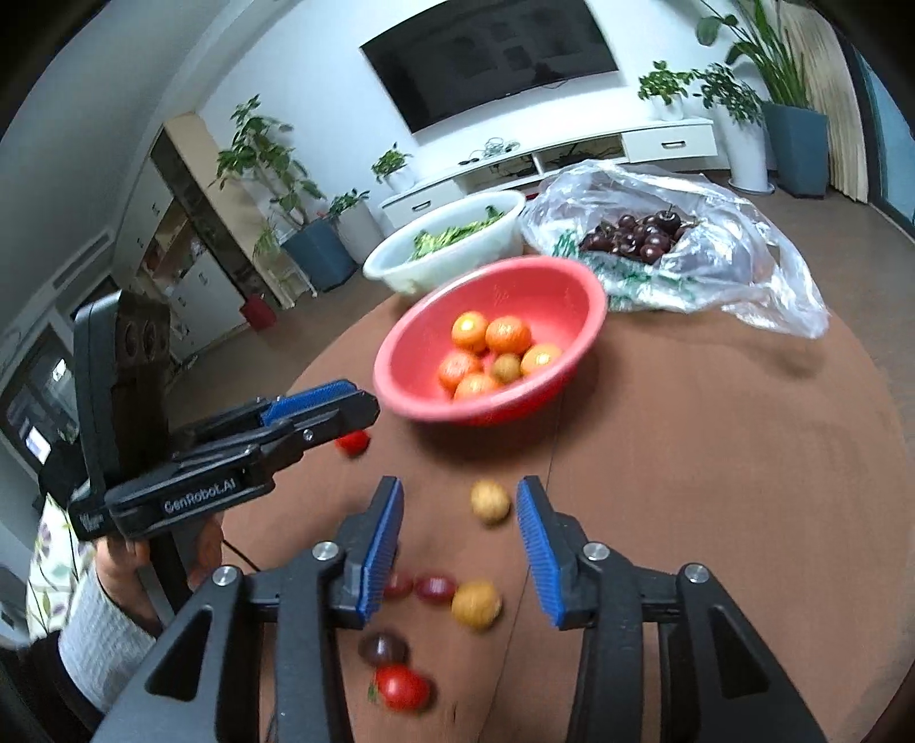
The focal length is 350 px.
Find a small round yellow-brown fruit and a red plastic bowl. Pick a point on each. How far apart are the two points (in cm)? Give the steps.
Small round yellow-brown fruit: pixel (490, 501), depth ≈ 20.5 cm
Red plastic bowl: pixel (577, 354), depth ≈ 20.1 cm
Offset in the image plane ≈ 10.3 cm
Depth offset = 20.5 − 20.1 = 0.4 cm
Straight-line distance = √(offset in the image plane² + depth offset²) = √(10.3² + 0.4²) = 10.3 cm
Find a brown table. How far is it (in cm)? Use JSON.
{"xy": [714, 458], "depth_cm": 17.3}
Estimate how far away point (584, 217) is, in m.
0.32
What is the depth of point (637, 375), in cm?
24.3
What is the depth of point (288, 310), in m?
2.93
